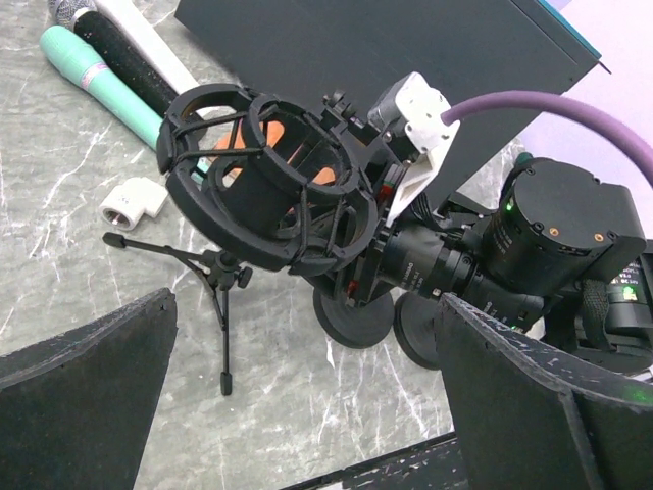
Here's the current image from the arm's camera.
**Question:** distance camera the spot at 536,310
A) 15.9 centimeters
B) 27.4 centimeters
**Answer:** B

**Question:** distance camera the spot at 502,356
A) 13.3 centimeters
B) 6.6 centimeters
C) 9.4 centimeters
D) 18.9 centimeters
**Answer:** C

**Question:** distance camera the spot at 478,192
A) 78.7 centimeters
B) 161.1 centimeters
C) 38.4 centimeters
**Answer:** A

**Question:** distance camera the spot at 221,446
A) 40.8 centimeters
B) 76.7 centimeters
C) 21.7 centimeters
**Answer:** A

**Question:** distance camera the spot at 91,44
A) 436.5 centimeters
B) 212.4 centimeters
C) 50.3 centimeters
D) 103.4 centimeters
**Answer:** C

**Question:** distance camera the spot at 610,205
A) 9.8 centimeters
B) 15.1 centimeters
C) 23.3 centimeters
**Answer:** C

